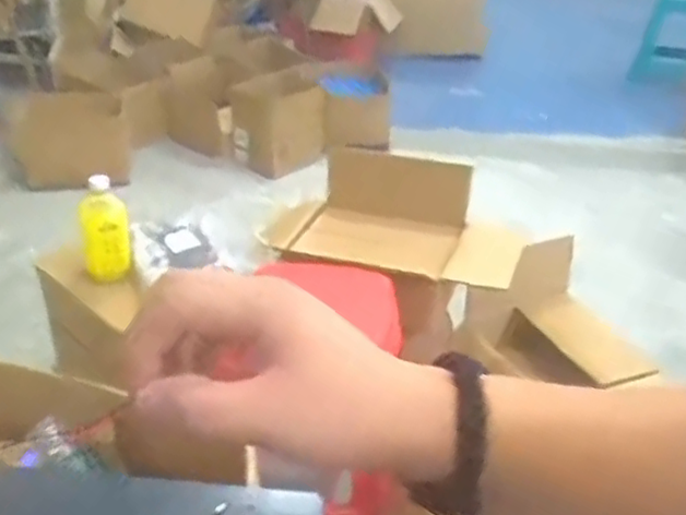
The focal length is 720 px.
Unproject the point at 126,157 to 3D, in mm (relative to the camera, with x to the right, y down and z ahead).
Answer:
(-689, -318, 2287)

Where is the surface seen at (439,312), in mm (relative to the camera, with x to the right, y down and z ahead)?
(207, 118, 1542)

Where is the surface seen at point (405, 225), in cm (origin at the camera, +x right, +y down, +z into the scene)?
(13.3, -6.8, 151.8)

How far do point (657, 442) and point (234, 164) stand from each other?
2.34 meters

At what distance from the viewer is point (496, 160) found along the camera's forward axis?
2.74 m

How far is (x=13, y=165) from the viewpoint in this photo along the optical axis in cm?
247.6

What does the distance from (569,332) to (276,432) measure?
135.5cm

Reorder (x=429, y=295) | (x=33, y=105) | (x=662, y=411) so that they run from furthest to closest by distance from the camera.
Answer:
(x=33, y=105) → (x=429, y=295) → (x=662, y=411)

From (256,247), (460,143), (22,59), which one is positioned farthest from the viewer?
(460,143)

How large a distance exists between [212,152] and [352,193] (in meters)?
1.33

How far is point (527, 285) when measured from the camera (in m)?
1.63

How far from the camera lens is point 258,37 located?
9.175ft

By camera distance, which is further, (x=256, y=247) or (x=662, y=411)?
(x=256, y=247)

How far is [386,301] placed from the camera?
4.035 ft

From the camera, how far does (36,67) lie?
7.801 feet

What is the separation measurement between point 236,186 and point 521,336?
1153mm

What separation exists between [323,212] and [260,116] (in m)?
0.84

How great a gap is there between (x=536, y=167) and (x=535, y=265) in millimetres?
1206

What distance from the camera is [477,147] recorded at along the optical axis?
8.996 ft

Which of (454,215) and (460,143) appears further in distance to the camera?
(460,143)

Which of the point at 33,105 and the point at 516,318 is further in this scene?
the point at 33,105

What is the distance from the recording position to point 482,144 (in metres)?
2.67

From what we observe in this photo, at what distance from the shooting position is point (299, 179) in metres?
2.26
